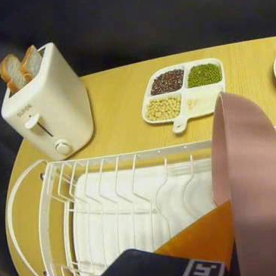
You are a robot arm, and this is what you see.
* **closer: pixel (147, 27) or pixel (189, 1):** Pixel (189, 1).
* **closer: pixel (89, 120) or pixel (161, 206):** Pixel (161, 206).
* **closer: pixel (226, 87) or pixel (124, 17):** Pixel (226, 87).
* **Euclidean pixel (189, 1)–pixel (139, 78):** 22.2 cm.
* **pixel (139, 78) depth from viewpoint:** 54.4 cm.
